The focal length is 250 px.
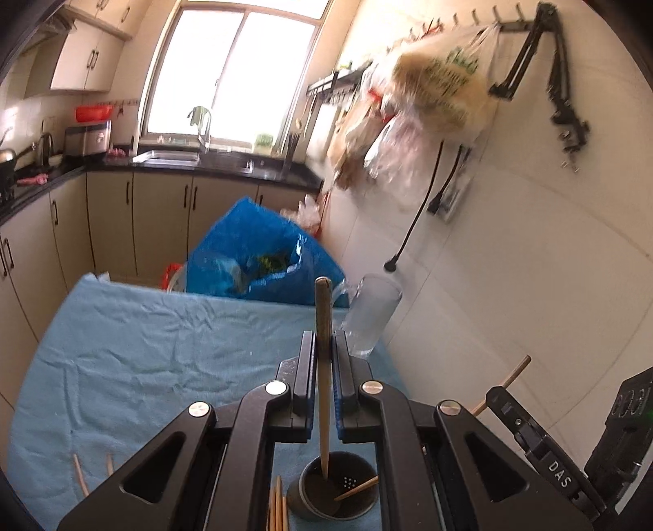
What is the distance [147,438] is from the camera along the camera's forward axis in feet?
0.697

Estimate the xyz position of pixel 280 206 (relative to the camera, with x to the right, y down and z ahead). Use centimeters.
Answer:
(-24.3, -37.4, 136.5)

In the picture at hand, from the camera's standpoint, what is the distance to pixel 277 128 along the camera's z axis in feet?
5.412

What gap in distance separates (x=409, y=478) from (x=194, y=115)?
5.802 ft

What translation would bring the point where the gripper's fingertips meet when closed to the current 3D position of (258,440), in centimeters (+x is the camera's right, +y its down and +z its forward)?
(-1.7, 0.8, -7.8)

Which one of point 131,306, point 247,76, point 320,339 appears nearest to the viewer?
point 320,339

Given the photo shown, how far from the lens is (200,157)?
4.115ft

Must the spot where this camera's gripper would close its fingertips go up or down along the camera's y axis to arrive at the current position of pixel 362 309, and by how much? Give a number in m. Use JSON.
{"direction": "down", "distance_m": 0.029}

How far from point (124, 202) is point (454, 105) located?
1.541 metres

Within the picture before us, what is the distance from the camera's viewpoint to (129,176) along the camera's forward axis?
3.215ft

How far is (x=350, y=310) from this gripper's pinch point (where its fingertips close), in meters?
0.338

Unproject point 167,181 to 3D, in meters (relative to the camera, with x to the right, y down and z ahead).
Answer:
(-0.833, -0.489, 1.085)

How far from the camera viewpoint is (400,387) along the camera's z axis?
17.19 inches

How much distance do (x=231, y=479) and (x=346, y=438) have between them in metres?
0.040

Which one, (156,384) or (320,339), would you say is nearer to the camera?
(320,339)

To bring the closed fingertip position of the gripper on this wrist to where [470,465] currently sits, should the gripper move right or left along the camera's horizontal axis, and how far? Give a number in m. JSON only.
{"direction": "right", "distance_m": 0.037}

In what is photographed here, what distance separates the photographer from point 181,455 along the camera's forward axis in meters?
0.044

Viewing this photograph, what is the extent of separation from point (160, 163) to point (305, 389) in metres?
1.465

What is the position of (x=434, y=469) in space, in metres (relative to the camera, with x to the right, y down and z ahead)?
(0.033, 0.059, 0.052)

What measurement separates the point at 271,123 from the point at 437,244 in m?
1.636

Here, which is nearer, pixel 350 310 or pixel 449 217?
pixel 350 310

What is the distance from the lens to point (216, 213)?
127.5 centimetres

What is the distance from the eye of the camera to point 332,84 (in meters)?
1.023

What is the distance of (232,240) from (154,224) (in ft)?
2.903

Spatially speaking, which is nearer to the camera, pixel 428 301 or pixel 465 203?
pixel 465 203

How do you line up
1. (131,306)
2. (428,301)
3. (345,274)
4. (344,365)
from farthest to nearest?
(345,274) → (428,301) → (131,306) → (344,365)

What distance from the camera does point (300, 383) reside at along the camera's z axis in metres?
0.082
